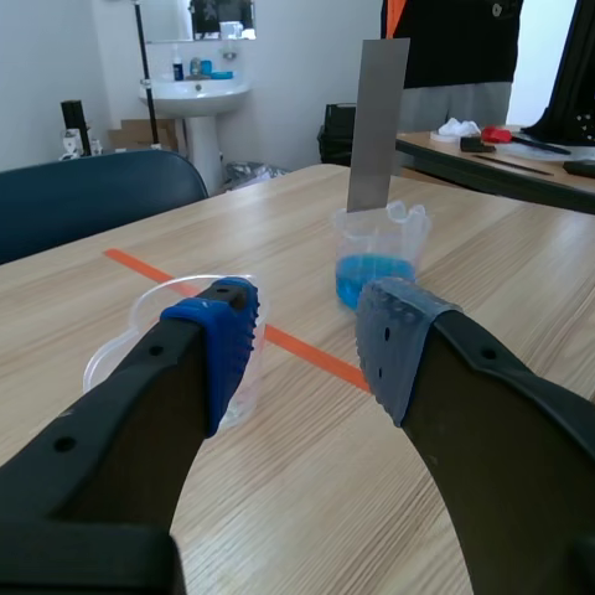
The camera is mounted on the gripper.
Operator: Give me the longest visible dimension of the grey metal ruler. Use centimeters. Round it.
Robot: 16
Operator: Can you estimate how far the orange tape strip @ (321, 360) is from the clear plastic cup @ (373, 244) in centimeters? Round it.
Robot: 12
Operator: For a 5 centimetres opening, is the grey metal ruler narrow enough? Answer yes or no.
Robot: Yes
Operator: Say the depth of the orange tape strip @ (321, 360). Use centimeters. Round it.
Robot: 41
